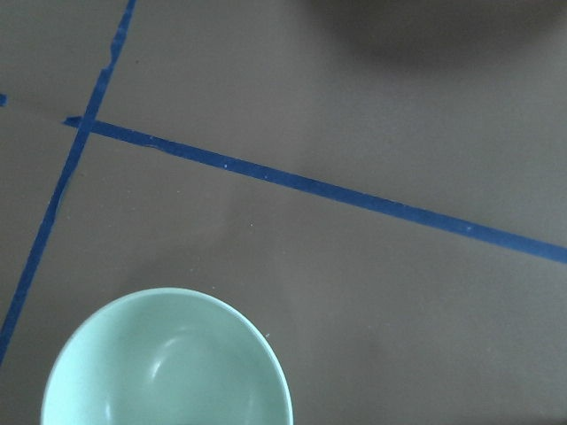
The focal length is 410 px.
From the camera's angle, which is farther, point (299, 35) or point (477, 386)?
point (299, 35)

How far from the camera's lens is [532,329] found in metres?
0.255

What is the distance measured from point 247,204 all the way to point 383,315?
0.117 meters

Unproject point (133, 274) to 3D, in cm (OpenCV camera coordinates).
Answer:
(-10.5, 4.4, 28.5)

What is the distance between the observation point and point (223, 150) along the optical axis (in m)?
0.293

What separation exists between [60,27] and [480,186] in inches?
13.27

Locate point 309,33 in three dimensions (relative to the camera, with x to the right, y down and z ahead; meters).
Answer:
(0.018, -0.131, 0.301)

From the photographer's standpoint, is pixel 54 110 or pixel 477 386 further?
pixel 54 110

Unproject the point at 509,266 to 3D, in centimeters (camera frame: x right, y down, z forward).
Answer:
(14.4, 3.5, 26.2)

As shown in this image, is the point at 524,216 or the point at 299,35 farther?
the point at 299,35

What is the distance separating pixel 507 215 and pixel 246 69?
20.6cm

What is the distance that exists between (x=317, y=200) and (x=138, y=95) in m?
0.156

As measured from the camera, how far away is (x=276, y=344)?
268 mm

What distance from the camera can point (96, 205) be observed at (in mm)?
295

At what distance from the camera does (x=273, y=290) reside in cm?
27.4

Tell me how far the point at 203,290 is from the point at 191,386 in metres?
0.061

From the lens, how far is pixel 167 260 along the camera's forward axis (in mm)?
284

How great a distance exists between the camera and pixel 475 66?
0.285 m

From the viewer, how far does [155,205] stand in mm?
291

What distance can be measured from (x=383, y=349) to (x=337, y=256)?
0.214 ft

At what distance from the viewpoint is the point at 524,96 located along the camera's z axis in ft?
0.913
